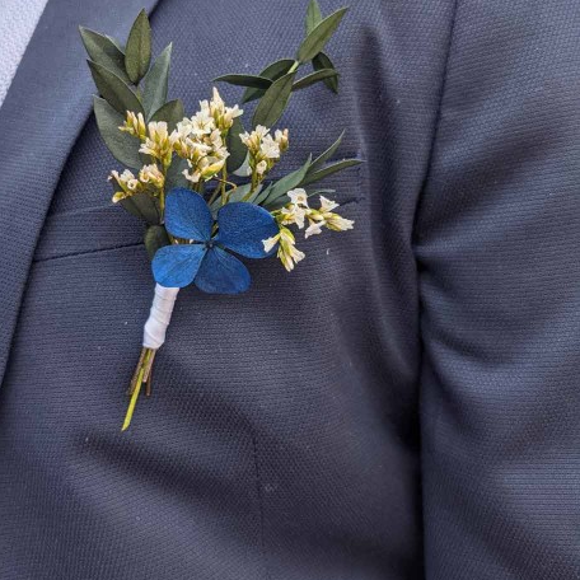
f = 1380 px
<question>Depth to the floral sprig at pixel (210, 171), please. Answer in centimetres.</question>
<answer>44.8</answer>
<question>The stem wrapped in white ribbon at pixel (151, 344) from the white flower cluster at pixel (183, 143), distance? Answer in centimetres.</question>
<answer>7.7</answer>
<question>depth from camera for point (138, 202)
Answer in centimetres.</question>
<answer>46.1</answer>
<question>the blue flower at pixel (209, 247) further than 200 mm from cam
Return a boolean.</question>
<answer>true</answer>
